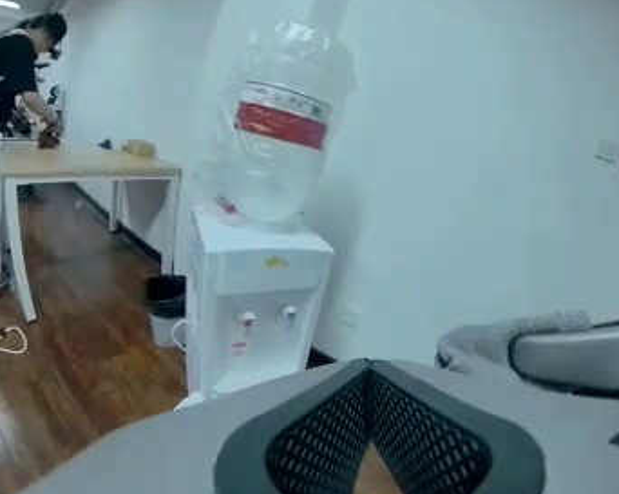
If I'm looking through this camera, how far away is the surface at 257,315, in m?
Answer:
Approximately 0.654 m.
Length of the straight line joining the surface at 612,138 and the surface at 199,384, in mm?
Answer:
Best guess: 1540 mm.
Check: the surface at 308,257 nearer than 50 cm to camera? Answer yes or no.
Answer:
No.
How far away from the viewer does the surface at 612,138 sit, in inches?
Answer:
The camera is 21.7 in from the surface at 612,138.
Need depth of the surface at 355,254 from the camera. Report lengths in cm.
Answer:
116.1 cm.
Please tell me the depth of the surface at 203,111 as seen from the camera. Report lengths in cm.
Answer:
About 115.1 cm from the camera.
